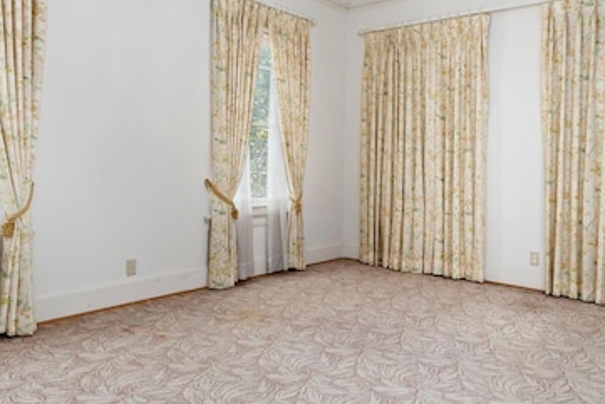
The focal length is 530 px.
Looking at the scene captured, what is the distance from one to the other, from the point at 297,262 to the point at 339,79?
2205 millimetres

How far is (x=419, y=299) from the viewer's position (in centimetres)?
452

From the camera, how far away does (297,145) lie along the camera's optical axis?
18.0ft

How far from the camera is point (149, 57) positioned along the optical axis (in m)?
4.20

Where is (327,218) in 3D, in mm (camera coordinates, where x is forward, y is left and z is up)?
(6119, -299, -185)

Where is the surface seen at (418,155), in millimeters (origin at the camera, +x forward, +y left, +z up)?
(5505, -1228, 503)

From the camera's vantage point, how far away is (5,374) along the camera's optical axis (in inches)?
112

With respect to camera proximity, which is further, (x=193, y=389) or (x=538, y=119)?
(x=538, y=119)

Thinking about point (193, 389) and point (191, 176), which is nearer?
point (193, 389)

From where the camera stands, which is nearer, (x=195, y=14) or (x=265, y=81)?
(x=195, y=14)

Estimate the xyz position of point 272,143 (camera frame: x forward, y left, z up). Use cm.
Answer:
(536, 30, 61)

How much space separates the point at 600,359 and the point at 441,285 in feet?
6.39

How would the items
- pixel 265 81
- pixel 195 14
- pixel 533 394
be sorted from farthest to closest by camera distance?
1. pixel 265 81
2. pixel 195 14
3. pixel 533 394

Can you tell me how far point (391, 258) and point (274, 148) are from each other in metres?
1.77

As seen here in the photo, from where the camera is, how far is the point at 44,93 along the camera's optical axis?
360 centimetres

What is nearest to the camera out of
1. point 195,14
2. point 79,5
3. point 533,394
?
point 533,394

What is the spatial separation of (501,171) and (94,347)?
3858 mm

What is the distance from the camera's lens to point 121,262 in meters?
4.15

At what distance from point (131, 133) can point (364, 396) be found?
267cm

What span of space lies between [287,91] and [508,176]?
235 centimetres

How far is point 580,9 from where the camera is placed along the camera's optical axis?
14.5ft

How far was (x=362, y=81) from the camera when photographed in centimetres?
596

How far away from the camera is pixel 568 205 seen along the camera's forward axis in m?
4.58
